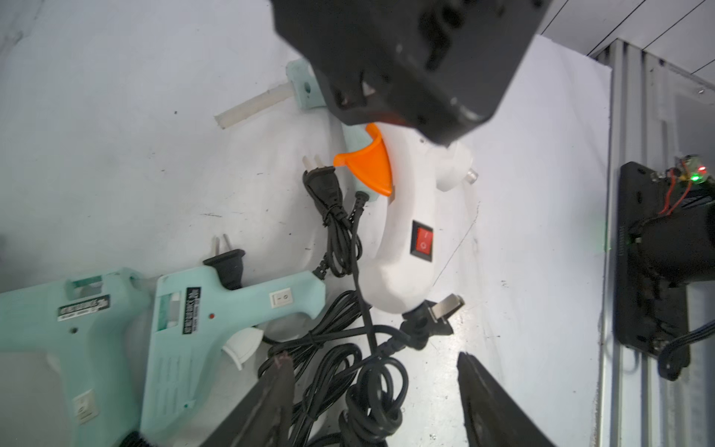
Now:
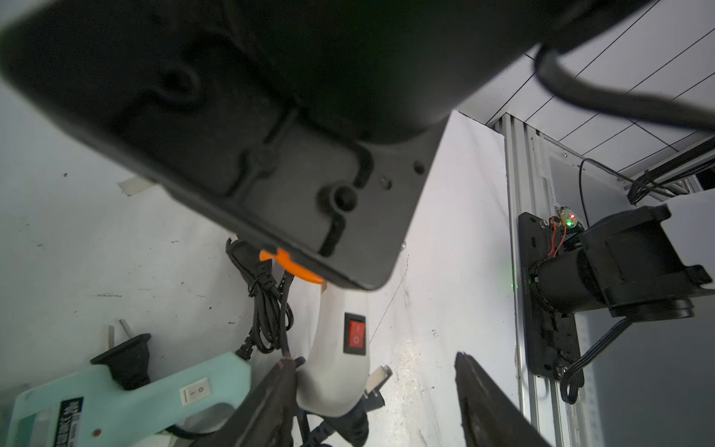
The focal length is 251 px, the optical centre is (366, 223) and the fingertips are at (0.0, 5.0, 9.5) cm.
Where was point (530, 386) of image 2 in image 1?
[615, 355]
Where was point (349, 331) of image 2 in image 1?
[417, 236]
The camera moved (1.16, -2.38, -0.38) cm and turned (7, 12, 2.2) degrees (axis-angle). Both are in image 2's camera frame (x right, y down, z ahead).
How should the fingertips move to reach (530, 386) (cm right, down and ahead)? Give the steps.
Same point in image 1: (615, 355)
Lens distortion: small, but non-square pixels can throw off triangulation
Estimated depth ≈ 26.8 cm
Right of the camera ≈ 17.5 cm
Down from the camera ≈ 16.3 cm
From the fingertips = (right, down, depth) - fingertips = (17.5, 16.3, 26.8) - (0.0, 5.0, 9.5) = (17.5, 11.3, 17.3) cm
Would the fingertips close on that exact spot? no
